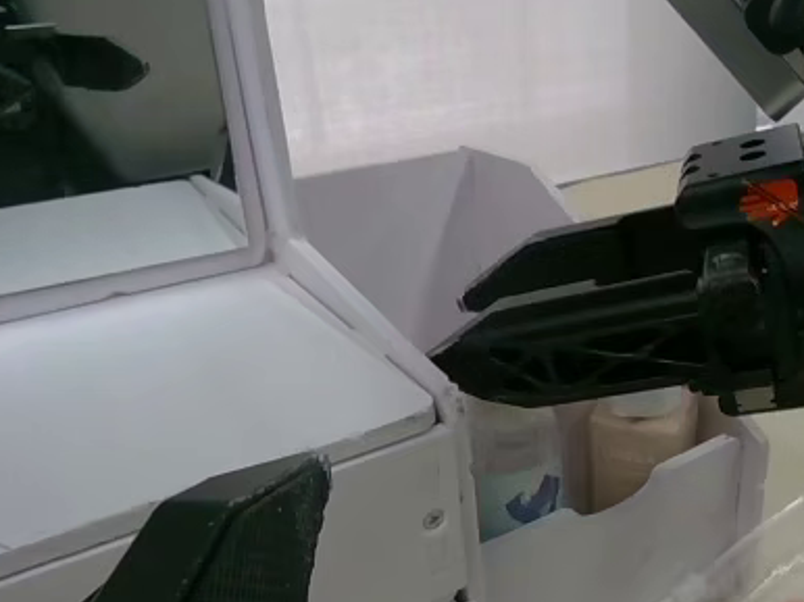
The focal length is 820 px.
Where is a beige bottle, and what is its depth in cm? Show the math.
Location: (644, 428)
Endpoints: (590, 450), (692, 446)
Size in pixels = sqrt((692 - 590)**2 + (450 - 446)**2) = 102 px
True size ~ 3.5 cm
Distance = focal length * true size / size in pixels = 820 * 3.5 / 102 = 28.1 cm
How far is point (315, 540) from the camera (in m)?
0.098
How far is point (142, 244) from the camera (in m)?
0.259
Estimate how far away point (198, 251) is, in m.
0.265
